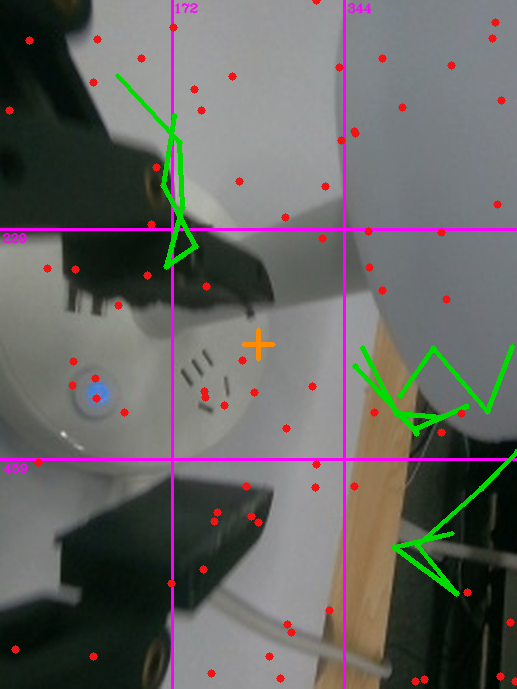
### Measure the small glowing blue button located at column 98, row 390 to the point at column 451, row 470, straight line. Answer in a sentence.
The small glowing blue button located at column 98, row 390 and the point at column 451, row 470 sit about 70.6 inches from each other.

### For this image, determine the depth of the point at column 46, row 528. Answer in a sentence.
Relative to the camera, the point at column 46, row 528 sits at a depth of 6.5 inches.

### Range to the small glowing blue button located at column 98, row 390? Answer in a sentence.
From the viewpoint of this photo, the small glowing blue button located at column 98, row 390 is 5.9 inches away.

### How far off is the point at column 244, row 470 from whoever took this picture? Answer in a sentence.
Looking through the camera, the point at column 244, row 470 is about 9.1 inches away.

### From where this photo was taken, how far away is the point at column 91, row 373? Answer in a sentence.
In this image, the depth of the point at column 91, row 373 is roughly 5.9 inches.

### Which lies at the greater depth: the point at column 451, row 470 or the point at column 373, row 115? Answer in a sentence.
Between the point at column 373, row 115 and the point at column 451, row 470, the one that lies farther from the camera is the point at column 451, row 470.

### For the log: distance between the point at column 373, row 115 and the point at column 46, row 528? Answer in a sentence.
Taking depth into account, the point at column 373, row 115 and the point at column 46, row 528 are 6.6 inches apart.

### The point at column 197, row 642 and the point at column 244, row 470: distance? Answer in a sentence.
The distance separating the point at column 197, row 642 and the point at column 244, row 470 is roughly 3.0 inches.

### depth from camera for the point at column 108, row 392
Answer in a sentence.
The estimated depth of the point at column 108, row 392 from the camera is 6.0 inches.

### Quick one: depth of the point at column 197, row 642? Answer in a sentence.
The point at column 197, row 642 is at a depth of 7.9 inches.

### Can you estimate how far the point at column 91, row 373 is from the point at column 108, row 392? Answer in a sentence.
The segment joining the point at column 108, row 392 and the point at column 91, row 373 has a length of 0.3 inches.

